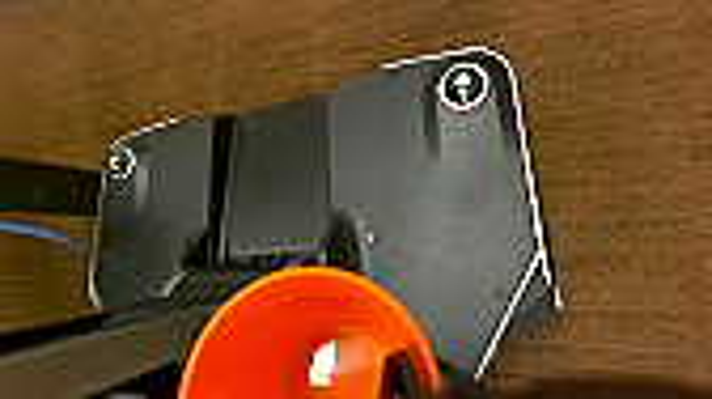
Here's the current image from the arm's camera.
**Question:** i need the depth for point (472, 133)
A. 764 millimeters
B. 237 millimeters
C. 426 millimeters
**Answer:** C

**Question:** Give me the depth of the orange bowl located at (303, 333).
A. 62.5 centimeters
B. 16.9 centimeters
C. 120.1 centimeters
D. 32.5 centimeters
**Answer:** B

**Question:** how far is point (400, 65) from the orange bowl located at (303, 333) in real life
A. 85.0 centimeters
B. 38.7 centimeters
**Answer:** B

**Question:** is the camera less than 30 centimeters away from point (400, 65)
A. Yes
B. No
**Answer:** B

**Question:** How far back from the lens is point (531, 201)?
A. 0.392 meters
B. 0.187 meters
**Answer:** A

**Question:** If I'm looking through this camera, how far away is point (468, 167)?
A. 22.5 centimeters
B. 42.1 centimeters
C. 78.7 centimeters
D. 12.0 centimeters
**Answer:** B

